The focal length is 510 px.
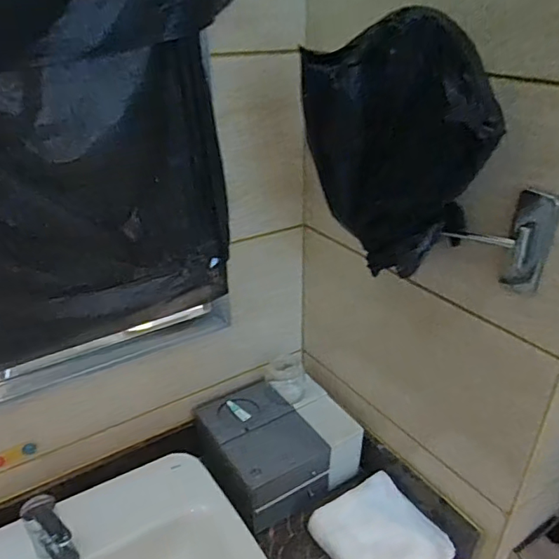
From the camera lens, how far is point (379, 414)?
0.977 m

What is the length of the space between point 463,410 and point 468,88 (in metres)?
0.503

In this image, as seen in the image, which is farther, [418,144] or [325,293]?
[325,293]

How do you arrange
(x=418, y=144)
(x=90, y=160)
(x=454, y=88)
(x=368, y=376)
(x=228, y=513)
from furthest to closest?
(x=368, y=376), (x=228, y=513), (x=90, y=160), (x=418, y=144), (x=454, y=88)

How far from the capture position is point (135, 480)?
0.884 metres

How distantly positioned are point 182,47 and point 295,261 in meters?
0.507

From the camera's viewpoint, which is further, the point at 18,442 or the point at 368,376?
the point at 368,376

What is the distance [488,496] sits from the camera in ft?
2.543

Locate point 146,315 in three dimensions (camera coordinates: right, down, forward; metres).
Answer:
(-0.222, 0.063, 0.872)

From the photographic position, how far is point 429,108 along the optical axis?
1.752 ft

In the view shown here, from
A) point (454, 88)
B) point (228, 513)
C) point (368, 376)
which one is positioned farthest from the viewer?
point (368, 376)

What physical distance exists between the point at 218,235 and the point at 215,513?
47.2 cm

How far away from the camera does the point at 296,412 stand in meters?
1.030

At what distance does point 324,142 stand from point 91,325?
46.0 centimetres

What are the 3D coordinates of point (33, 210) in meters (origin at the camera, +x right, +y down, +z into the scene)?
(-0.326, -0.089, 0.712)

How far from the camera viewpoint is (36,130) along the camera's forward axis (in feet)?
2.219

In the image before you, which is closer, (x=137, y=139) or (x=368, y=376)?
(x=137, y=139)

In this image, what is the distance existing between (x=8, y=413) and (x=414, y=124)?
753 mm

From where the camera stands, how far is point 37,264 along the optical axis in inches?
29.17

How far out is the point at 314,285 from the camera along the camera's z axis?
3.435 feet

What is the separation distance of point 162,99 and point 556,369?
2.078 ft

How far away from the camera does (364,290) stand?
0.931m

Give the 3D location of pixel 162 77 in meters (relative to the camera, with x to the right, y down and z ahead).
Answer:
(-0.154, -0.266, 0.719)
